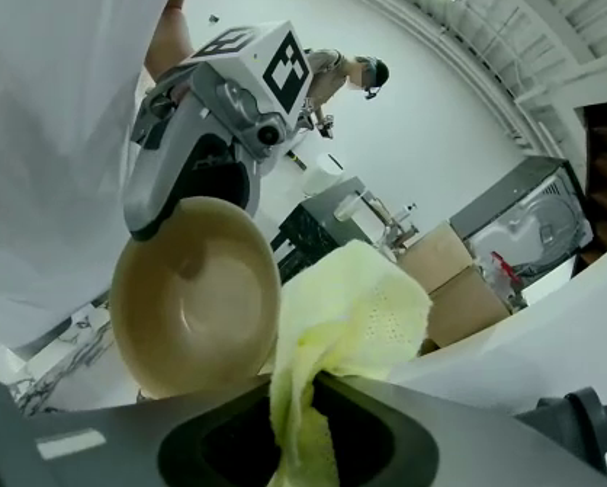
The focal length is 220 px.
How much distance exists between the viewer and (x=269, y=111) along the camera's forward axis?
0.165 m

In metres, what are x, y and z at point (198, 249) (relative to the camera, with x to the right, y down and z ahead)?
(-0.070, 0.003, 0.138)

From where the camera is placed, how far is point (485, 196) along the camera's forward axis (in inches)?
51.86

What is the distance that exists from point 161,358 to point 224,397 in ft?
0.263

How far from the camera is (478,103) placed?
211.9 cm

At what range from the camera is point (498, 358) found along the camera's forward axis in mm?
456

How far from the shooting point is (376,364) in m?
0.091

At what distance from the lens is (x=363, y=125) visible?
2782 mm

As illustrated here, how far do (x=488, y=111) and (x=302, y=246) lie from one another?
3172mm

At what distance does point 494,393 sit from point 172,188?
0.964 meters

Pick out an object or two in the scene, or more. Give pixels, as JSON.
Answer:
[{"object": "cloth", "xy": [344, 320]}]

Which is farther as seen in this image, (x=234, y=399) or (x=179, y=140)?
(x=179, y=140)

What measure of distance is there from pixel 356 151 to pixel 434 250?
249.1 cm

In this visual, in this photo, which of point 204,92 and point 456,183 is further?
point 456,183

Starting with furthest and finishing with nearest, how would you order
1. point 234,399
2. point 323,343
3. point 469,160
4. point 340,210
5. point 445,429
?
1. point 469,160
2. point 340,210
3. point 323,343
4. point 234,399
5. point 445,429

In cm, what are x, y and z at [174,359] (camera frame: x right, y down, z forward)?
(-8.5, 7.4, 12.0)

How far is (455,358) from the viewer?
0.548 metres

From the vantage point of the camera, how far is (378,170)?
2.875 meters
